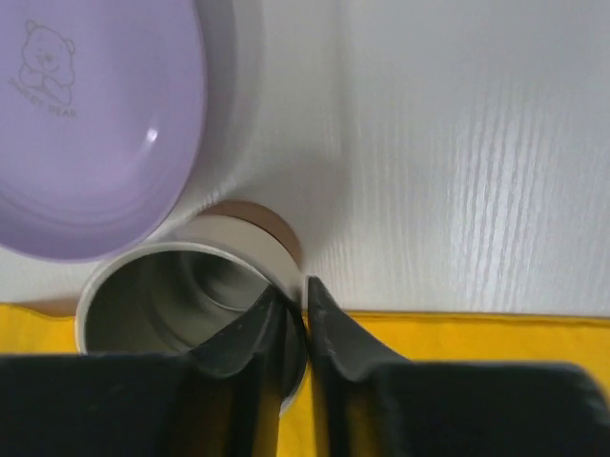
Which object has the greater depth, pixel (x=98, y=209) or pixel (x=602, y=215)?
1. pixel (x=602, y=215) 2. pixel (x=98, y=209)
2
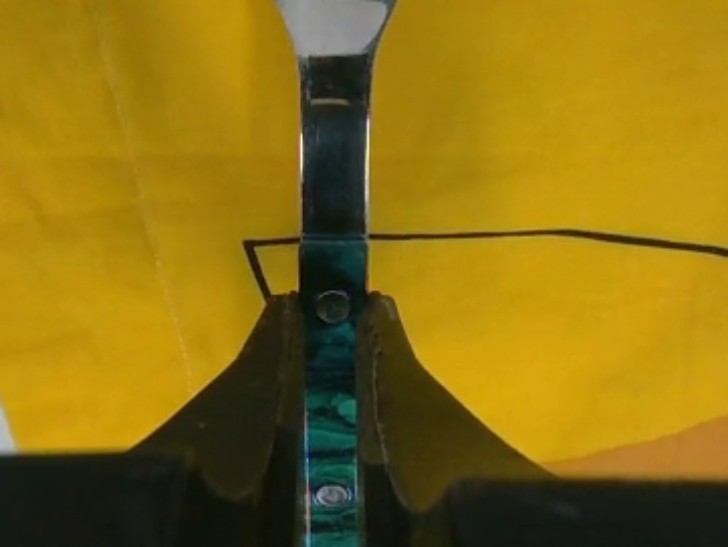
Which object has the greater depth, pixel (x=575, y=51) or pixel (x=509, y=259)?
1. pixel (x=575, y=51) 2. pixel (x=509, y=259)
2
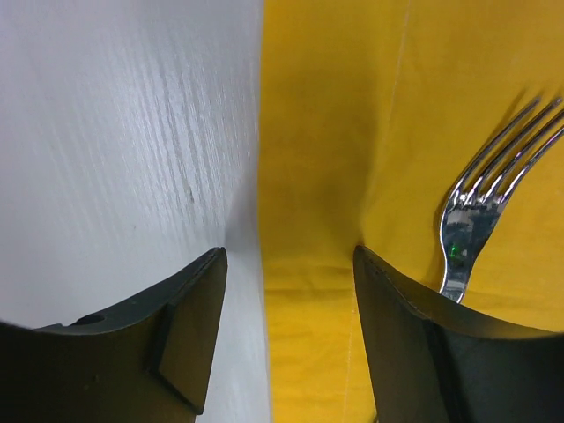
Which object has the greater depth, pixel (x=266, y=247) or pixel (x=242, y=18)?
1. pixel (x=266, y=247) 2. pixel (x=242, y=18)
1
